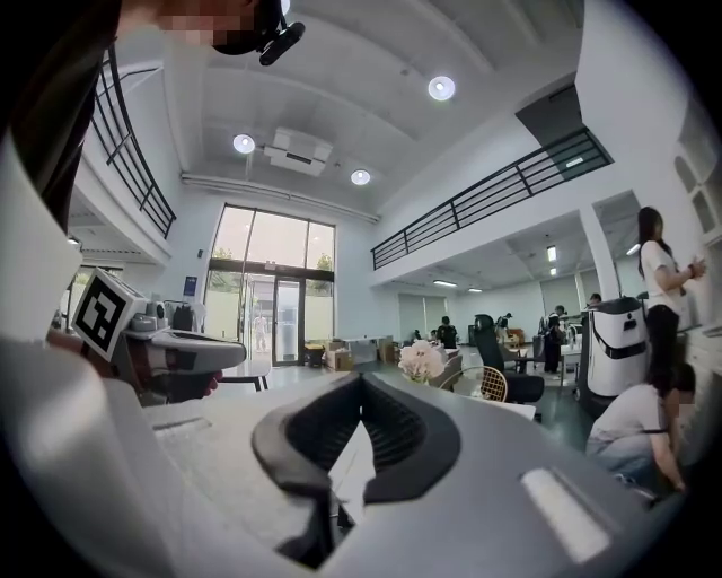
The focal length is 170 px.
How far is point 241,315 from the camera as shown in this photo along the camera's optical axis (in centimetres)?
398.0

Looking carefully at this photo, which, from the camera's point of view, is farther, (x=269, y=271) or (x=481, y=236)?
(x=269, y=271)

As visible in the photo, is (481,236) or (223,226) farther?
(223,226)

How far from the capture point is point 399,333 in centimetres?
608.6

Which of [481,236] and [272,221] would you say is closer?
[481,236]

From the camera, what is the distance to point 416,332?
658.6 cm

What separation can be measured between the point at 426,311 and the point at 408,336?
59.33 inches

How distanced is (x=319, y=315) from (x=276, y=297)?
1.365 m

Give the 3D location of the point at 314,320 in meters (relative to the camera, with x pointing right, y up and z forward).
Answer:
(-1.422, -0.948, 4.935)

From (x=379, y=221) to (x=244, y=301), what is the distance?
5.093 meters

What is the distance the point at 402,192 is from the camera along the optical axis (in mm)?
4851

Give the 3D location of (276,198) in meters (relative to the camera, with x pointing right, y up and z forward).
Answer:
(-2.659, 2.831, 4.653)

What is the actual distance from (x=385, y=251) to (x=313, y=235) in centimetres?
243.7

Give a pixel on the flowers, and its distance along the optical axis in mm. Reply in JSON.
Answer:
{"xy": [424, 359], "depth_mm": 432}

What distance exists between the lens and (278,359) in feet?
13.883

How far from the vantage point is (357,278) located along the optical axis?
557.7cm

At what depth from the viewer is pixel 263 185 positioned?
410.5 cm

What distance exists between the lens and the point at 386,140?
3974 mm
